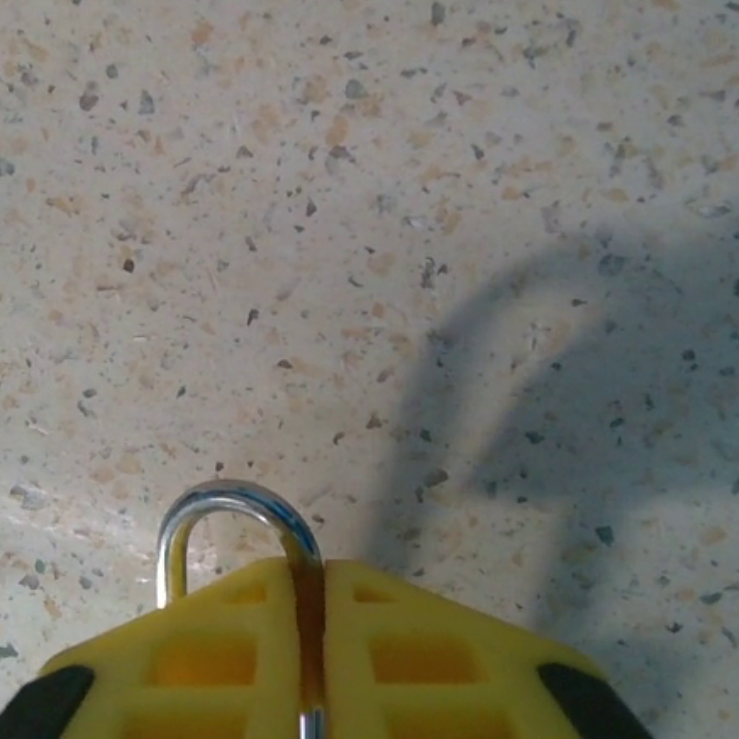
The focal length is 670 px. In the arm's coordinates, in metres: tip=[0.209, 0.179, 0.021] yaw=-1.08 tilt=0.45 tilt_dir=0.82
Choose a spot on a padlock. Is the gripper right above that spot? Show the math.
Padlock: at (231, 492)
Spot straight below the gripper: (324, 564)
Offset right in the image ≈ -0.012 m
Offset up in the image ≈ 0.013 m
Image right, in the arm's axes = (cos(yaw), sin(yaw)) = (cos(-1.08), sin(-1.08)) = (0.471, -0.882)
Image up, in the arm's axes = (-sin(yaw), cos(yaw)) = (0.882, 0.471)
Move = offset right × image right + offset up × image up = -0.012 × (0.471, -0.882) + 0.013 × (0.882, 0.471) = (0.006, 0.017) m
Target = tip + move = (0.209, 0.179) + (0.006, 0.017) = (0.215, 0.196) m
Distance to move = √(0.006² + 0.017²) = 0.018 m
Lined up (within 0.02 m)? 0.018 < 0.02, so yes
